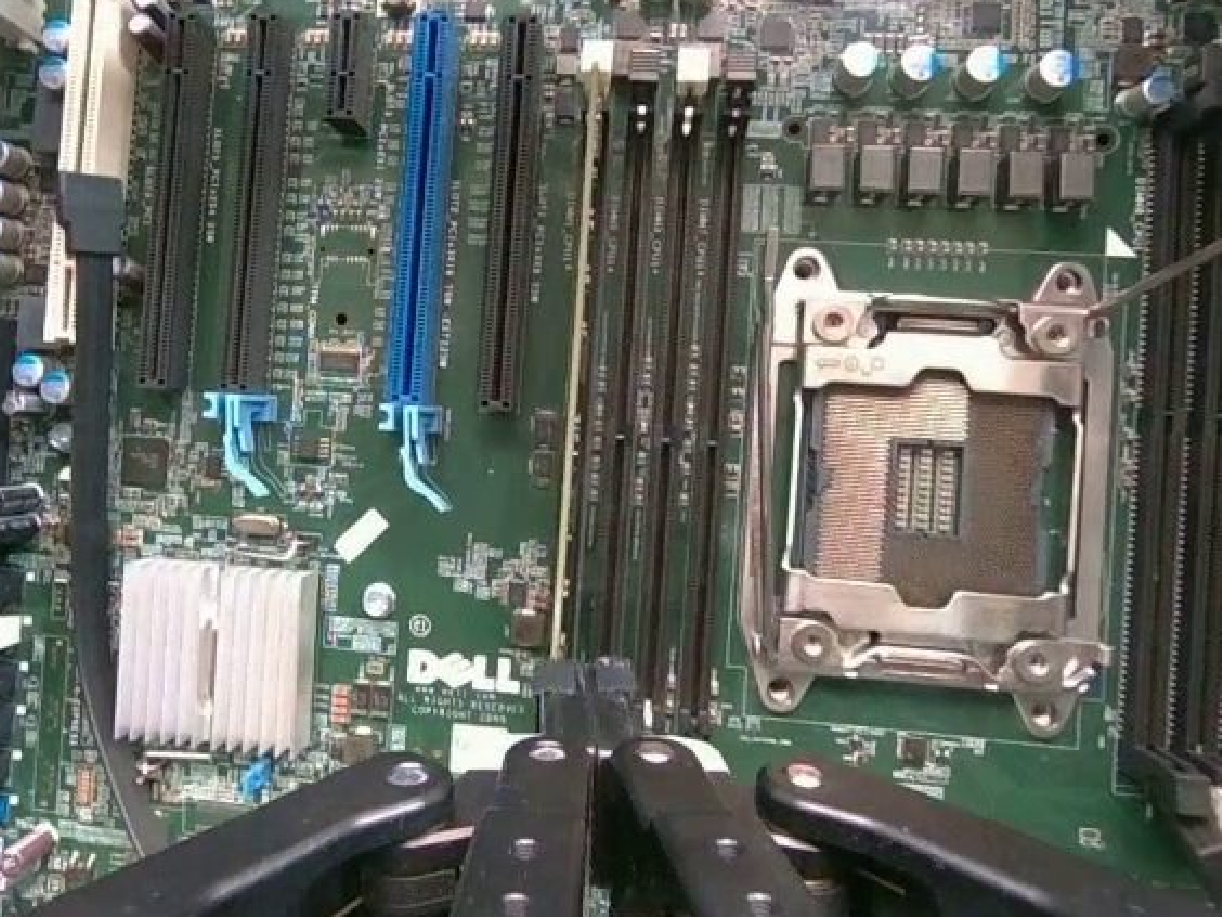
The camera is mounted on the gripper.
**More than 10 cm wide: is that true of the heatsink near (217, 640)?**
no

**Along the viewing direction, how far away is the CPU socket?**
Roughly 18.5 cm from the viewpoint.

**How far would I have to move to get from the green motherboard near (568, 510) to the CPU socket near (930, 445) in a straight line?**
Estimated: 8.0 cm.

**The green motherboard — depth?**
Estimated at 19.3 cm.

